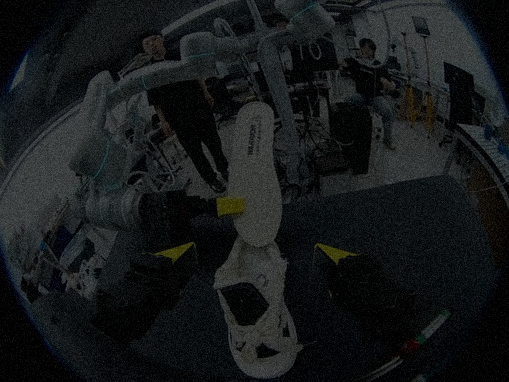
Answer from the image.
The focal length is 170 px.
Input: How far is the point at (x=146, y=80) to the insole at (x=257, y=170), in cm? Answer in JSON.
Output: {"answer_cm": 54.9}
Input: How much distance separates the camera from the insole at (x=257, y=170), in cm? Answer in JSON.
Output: {"answer_cm": 24.8}
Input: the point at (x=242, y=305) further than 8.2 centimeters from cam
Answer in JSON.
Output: {"answer": true}
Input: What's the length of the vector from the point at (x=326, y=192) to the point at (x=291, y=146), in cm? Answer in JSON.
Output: {"answer_cm": 40.0}
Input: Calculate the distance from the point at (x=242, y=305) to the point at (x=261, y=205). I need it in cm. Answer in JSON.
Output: {"answer_cm": 14.3}
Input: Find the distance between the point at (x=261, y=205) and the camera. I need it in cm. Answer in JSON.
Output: {"answer_cm": 24.5}
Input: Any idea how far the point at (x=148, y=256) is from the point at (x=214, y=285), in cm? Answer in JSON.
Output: {"answer_cm": 11.9}
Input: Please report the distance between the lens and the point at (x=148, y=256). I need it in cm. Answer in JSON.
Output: {"answer_cm": 7.0}
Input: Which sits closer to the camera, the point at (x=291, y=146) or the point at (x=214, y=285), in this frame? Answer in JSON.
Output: {"answer": "point at (x=214, y=285)"}
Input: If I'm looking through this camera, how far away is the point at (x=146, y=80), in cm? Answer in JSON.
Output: {"answer_cm": 40.8}
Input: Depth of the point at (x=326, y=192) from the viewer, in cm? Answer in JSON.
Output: {"answer_cm": 112.8}
